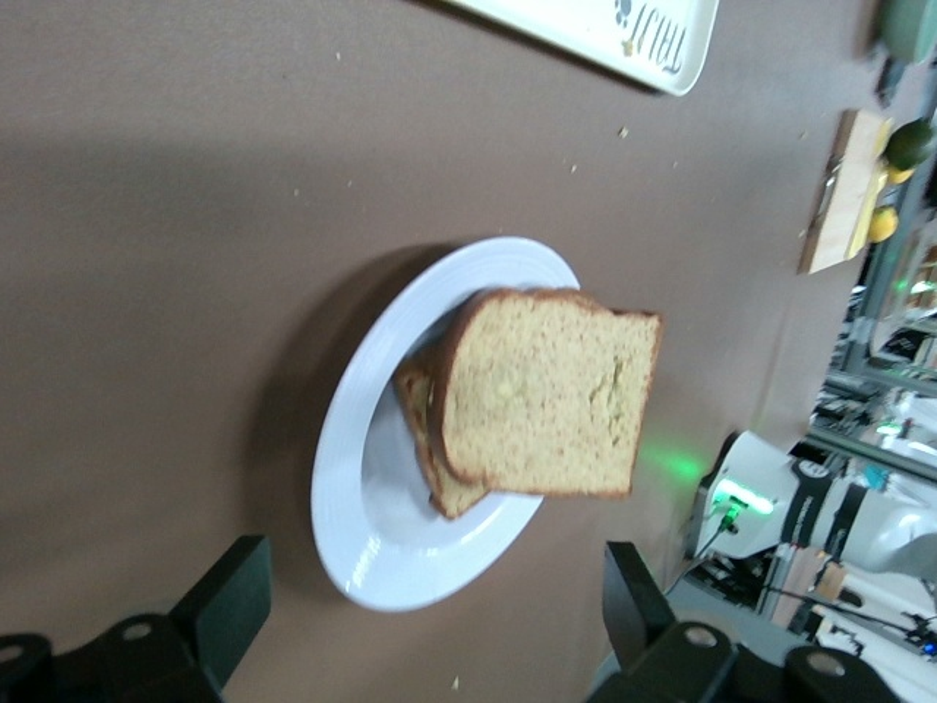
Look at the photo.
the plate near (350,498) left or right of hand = left
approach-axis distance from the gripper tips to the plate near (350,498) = 10 centimeters
